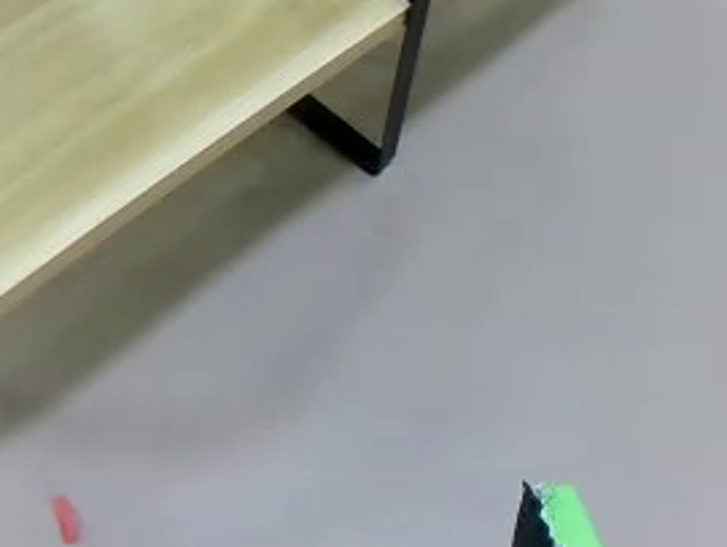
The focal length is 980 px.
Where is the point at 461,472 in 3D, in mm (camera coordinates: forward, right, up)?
(578, 60, -119)

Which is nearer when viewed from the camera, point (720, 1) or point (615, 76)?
point (615, 76)

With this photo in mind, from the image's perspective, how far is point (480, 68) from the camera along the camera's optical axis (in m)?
0.758

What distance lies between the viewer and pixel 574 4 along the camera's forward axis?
0.816 meters

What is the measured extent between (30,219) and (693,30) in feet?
2.032

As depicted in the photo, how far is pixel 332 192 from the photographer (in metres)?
0.673

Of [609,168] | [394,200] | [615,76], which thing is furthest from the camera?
[615,76]

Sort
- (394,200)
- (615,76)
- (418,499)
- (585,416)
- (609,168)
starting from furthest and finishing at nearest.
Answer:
(615,76) > (609,168) > (394,200) > (585,416) > (418,499)

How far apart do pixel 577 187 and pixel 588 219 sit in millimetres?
28

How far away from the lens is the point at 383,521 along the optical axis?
21.89 inches

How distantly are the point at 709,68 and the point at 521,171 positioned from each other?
0.230 m

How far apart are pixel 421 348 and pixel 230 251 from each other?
0.140m

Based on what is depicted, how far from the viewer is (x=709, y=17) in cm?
83.6

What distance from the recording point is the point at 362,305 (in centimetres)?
62.9

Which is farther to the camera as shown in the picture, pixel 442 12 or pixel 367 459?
pixel 442 12

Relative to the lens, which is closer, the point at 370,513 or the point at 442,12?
the point at 370,513

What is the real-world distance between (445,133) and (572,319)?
170 millimetres

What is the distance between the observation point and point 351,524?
1.811ft

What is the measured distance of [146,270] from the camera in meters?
0.620

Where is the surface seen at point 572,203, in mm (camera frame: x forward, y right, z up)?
(698, 152, 50)

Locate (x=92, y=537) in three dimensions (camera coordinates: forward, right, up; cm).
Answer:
(52.4, -15.1, -15.0)

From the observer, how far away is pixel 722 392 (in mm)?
634

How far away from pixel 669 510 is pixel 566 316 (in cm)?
14.6
